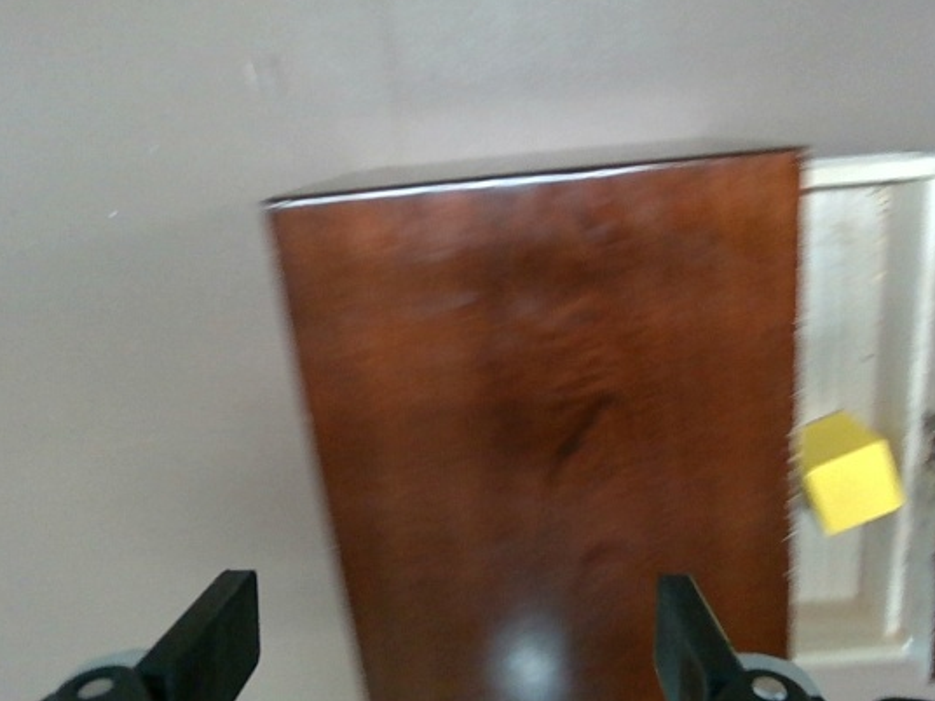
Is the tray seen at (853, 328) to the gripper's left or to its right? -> right
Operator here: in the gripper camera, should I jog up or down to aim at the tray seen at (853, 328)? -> up
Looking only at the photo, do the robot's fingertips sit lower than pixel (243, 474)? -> yes
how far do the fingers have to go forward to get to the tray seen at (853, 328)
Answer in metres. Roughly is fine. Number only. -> 0.29
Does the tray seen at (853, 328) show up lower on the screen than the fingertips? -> no
